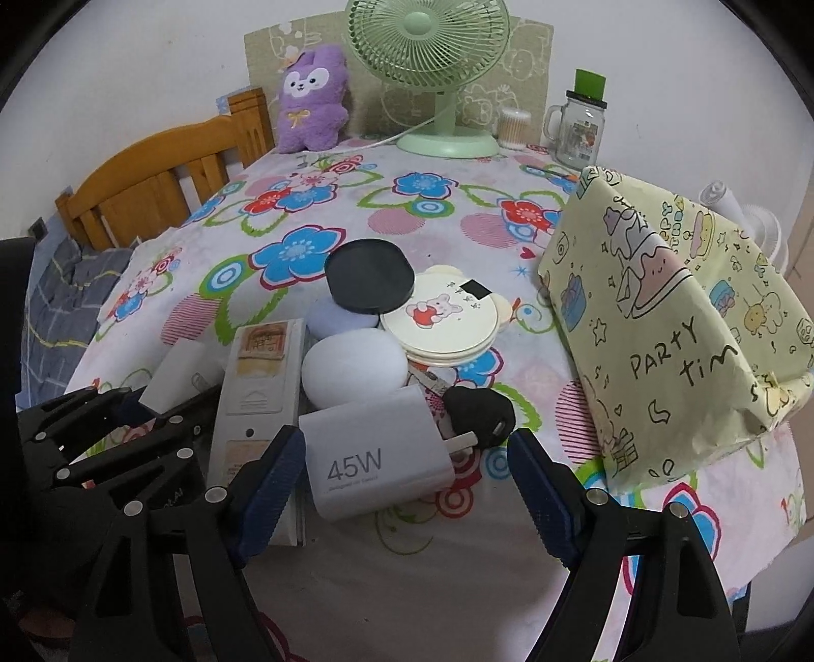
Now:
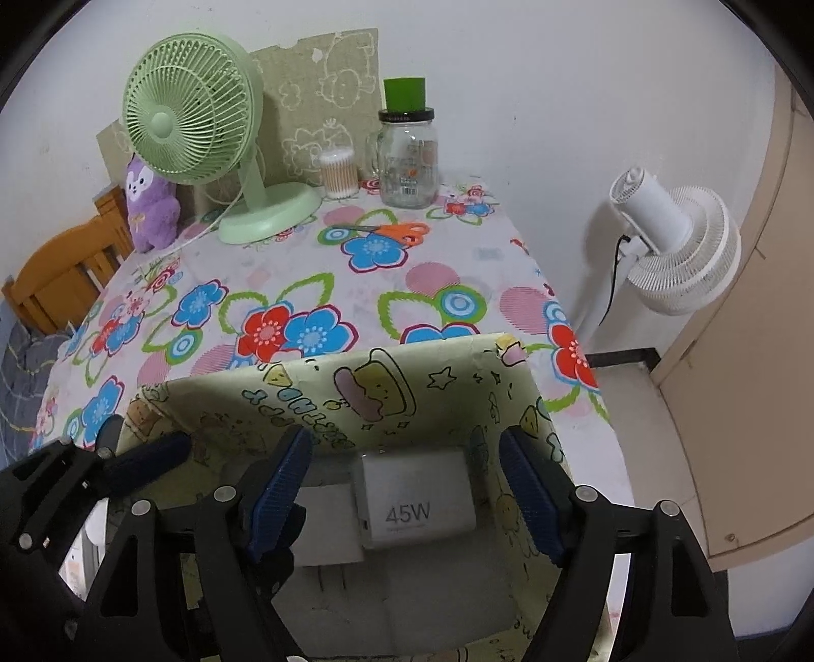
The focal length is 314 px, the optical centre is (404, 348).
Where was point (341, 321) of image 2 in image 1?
hidden
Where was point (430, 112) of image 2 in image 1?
[604, 103]
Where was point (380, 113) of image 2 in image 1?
[569, 91]
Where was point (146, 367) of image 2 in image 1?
[379, 217]
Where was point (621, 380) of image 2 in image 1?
hidden
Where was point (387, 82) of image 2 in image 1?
[578, 70]
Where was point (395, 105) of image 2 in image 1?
[582, 89]
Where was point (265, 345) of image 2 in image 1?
[534, 221]
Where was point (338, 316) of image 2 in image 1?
hidden
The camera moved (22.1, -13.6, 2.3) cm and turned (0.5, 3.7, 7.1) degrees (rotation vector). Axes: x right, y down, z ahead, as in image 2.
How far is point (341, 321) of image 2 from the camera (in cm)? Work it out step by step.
Same point in image 1: hidden, so can't triangulate
Depth ≈ 27.6 cm
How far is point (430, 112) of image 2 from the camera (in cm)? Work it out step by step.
Same point in image 1: (604, 103)
Lens distortion: too large to triangulate
Depth ≈ 30.8 cm
